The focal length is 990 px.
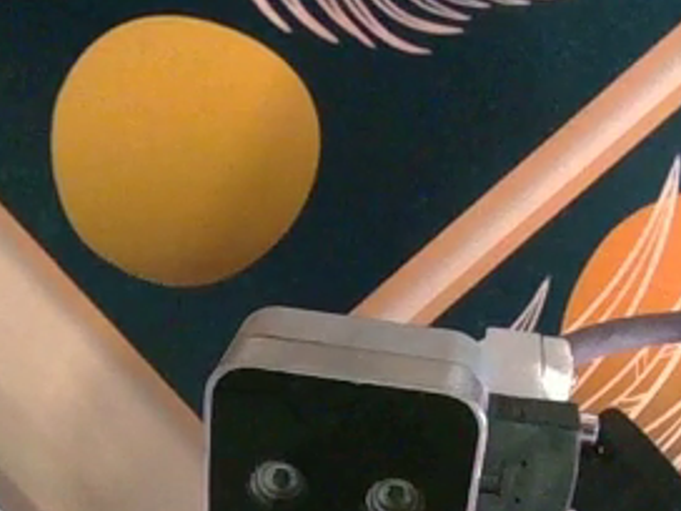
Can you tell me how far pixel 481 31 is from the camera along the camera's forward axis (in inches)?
26.32

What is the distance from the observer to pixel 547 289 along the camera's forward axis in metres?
0.679

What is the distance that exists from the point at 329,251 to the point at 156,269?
0.386 feet

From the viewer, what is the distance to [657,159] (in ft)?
2.211

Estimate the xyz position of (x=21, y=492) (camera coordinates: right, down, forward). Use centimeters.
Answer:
(-22.4, 16.6, 68.3)

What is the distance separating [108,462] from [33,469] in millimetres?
53

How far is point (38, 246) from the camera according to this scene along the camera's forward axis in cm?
67.5

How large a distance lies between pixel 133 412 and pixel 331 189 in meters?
0.205

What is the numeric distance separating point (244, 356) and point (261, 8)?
21.68 inches

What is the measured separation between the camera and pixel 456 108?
2.203 ft

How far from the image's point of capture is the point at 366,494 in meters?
0.149

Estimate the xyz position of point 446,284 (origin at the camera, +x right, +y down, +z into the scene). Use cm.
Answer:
(7.3, 2.1, 67.9)

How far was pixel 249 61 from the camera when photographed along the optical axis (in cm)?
66.9

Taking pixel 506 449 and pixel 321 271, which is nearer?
pixel 506 449

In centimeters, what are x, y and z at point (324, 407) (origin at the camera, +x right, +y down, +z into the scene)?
(-0.2, 2.2, 14.5)

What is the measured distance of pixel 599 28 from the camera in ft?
2.193

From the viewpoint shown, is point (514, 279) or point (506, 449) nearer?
point (506, 449)

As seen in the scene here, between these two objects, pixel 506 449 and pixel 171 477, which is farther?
pixel 171 477

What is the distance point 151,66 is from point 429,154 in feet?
0.630

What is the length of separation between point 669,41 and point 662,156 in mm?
75

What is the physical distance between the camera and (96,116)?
671 millimetres
